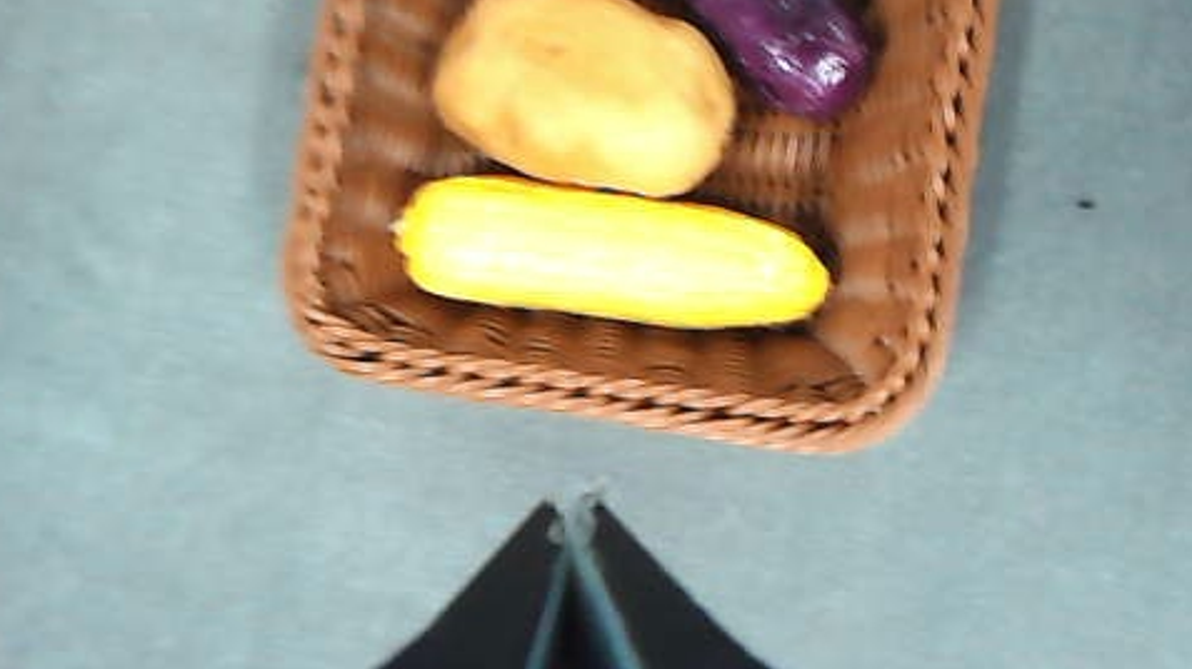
Determine the length of the long yellow vegetable. Give it in cm. Format: JSON
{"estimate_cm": 13.2}

